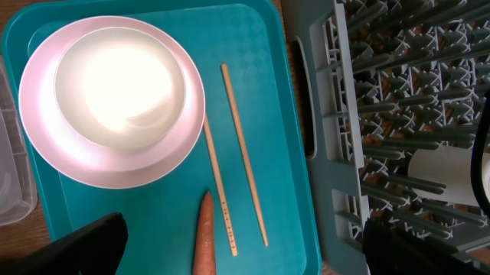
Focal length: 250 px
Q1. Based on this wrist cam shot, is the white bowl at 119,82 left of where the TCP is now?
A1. Yes.

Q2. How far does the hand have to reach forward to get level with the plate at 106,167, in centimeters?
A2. 16.6 centimeters.

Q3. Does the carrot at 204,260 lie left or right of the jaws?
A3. Left.

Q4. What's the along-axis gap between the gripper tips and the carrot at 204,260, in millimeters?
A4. 126 millimeters.

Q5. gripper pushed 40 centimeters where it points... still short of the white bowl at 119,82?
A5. No.

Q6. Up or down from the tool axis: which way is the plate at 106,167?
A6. Down.

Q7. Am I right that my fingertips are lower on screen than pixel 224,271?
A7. No.

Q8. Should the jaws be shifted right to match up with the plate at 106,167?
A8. No.

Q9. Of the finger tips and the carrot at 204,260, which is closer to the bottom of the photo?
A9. The carrot at 204,260.

